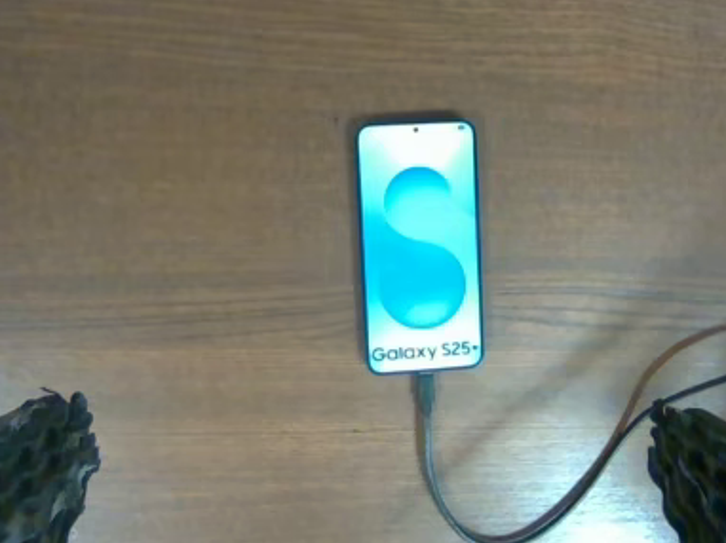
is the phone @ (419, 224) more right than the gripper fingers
yep
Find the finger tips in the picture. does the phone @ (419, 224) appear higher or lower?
The phone @ (419, 224) is higher in the picture.
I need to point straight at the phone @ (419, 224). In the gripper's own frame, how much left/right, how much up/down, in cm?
You'd move 2.1 cm right and 10.3 cm down.
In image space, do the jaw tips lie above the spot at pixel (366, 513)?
Yep.
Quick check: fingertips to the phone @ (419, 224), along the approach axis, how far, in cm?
About 27.6 cm along the axis.
